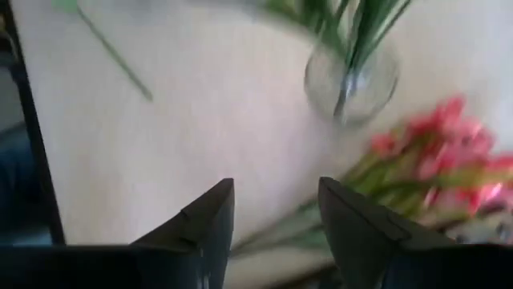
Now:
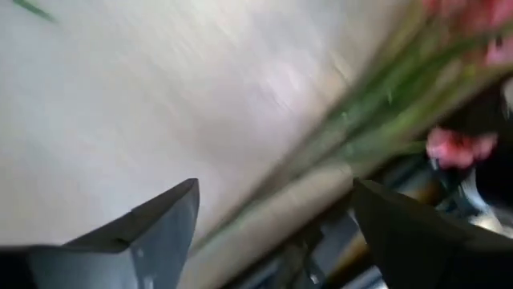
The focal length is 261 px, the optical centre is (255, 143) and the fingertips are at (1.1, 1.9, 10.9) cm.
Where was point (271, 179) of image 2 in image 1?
[247, 243]
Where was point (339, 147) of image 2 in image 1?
[303, 235]
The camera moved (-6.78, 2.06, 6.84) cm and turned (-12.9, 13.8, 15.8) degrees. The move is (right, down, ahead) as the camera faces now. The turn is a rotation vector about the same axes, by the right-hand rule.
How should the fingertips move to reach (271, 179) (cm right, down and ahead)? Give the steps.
In image 1: (247, 243)
Lens distortion: small
With the camera's turn undone = (247, 243) rotated by (12.9, -13.8, -15.8) degrees = (205, 189)
Shift in x = 205 − 271 = -66 px
Pixels from centre = 205 − 255 = -50 px
Depth = (focal length × move right − pixels from centre × move ahead) / shift = (261 × (-6.78) − (-50) × 6.84) / (-66) = (-1769.58 − (-342)) / (-66) = -1427.58 / (-66) = 21.6 cm
Right of the camera = (x − centre x) × depth / focal length = (271 − 255) × 21.6 / 261 = 1.3 cm
Down from the camera = (y − centre y) × depth / focal length = (179 − 143) × 21.6 / 261 = 3.0 cm
Offset = (right, down, depth) − fingertips = (1.3, 3.0, 21.6) − (1.1, 1.9, 10.9) = (0.2, 1.1, 10.7) cm
Between the fingers? no
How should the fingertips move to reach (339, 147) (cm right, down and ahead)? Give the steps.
In image 1: (303, 235)
Lens distortion: small
With the camera's turn undone = (303, 235) rotated by (12.9, -13.8, -15.8) degrees = (253, 165)
Shift in x = 253 − 339 = -86 px
Pixels from centre = 253 − 255 = -2 px
Depth = (focal length × move right − pixels from centre × move ahead) / shift = (261 × (-6.78) − (-2) × 6.84) / (-86) = (-1769.58 − (-13.68)) / (-86) = -1755.9 / (-86) = 20.4 cm
Right of the camera = (x − centre x) × depth / focal length = (339 − 255) × 20.4 / 261 = 6.6 cm
Down from the camera = (y − centre y) × depth / focal length = (147 − 143) × 20.4 / 261 = 0.3 cm
Offset = (right, down, depth) − fingertips = (6.6, 0.3, 20.4) − (1.1, 1.9, 10.9) = (5.5, -1.6, 9.5) cm
Between the fingers? no
